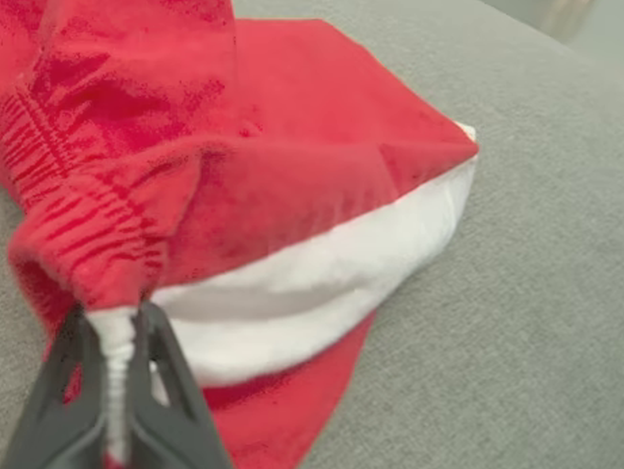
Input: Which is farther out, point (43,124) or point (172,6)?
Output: point (172,6)
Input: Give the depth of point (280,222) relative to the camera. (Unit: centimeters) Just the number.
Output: 17.1
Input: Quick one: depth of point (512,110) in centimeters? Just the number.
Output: 44.2
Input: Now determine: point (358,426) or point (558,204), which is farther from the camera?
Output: point (558,204)
